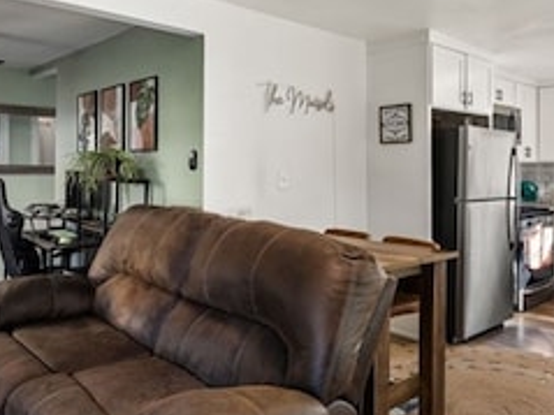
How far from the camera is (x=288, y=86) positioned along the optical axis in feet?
13.3

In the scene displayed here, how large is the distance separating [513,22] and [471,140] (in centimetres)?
90

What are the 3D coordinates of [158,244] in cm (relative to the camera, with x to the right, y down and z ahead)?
(-55, 16, 286)

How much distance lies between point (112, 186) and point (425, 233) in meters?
2.48

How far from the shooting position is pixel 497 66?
5.10m

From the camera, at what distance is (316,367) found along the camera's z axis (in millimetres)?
1900

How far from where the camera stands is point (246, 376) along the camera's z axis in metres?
2.08

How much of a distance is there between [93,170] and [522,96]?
14.1 ft

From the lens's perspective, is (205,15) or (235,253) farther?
(205,15)

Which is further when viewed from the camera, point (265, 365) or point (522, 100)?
point (522, 100)

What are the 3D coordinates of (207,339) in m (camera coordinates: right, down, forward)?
(-0.25, 0.50, 2.31)

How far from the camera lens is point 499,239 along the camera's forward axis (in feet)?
14.5

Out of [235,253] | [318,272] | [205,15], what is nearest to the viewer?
[318,272]

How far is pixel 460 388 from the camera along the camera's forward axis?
327 cm

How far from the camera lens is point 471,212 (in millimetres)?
4138

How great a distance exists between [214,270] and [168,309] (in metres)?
0.37

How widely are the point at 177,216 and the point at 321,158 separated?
5.60ft

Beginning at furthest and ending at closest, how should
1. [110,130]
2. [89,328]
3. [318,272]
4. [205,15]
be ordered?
[110,130] > [205,15] > [89,328] > [318,272]

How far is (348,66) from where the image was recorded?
447cm

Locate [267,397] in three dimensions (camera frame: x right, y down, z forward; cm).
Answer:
(-1, 55, 174)

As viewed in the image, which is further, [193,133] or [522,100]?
[522,100]

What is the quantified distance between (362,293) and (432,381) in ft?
3.56

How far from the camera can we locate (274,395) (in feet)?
5.79
